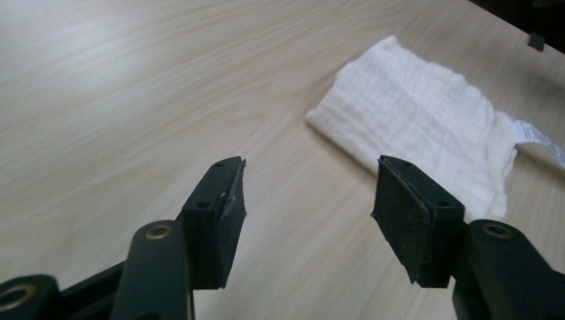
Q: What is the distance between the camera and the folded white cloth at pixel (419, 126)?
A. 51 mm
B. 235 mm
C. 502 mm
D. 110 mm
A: B. 235 mm
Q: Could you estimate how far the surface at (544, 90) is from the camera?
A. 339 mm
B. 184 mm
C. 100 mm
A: A. 339 mm
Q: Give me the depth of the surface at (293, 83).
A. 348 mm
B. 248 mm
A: B. 248 mm
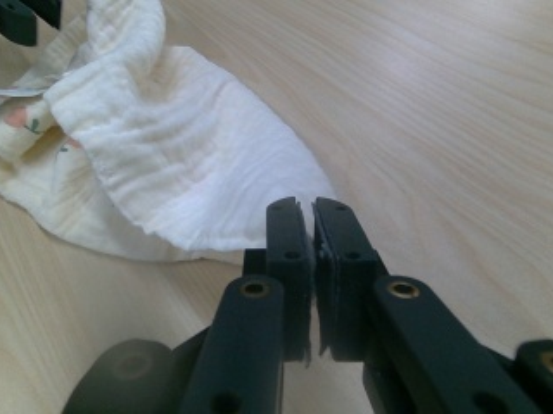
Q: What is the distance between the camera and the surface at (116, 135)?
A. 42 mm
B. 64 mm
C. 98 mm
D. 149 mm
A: D. 149 mm
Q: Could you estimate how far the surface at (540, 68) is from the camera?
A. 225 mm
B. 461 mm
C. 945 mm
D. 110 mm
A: A. 225 mm
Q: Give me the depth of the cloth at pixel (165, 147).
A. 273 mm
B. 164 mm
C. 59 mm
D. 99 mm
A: B. 164 mm
